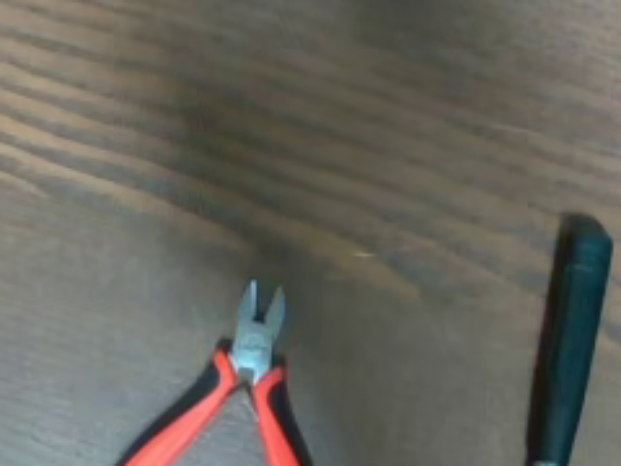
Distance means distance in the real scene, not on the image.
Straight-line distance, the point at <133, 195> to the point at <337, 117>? 7.9 cm.
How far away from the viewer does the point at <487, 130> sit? 31.1 cm.
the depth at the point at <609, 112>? 31.7 cm.
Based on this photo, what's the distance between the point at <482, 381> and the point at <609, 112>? 11.2 cm.
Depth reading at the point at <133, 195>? 29.5 cm.
